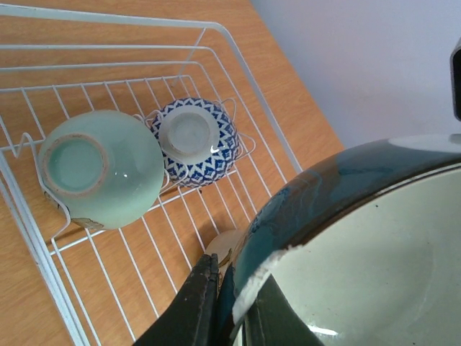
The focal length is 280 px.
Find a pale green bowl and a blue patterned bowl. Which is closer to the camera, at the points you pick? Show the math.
Pale green bowl: at (101, 158), depth ≈ 22.7 cm
Blue patterned bowl: at (196, 133), depth ≈ 31.5 cm
Depths: 22.7 < 31.5
Closer: pale green bowl
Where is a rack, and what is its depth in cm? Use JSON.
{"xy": [112, 280], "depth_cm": 30.0}
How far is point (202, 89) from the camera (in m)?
0.490
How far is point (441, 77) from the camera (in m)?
0.590
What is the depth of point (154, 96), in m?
0.407
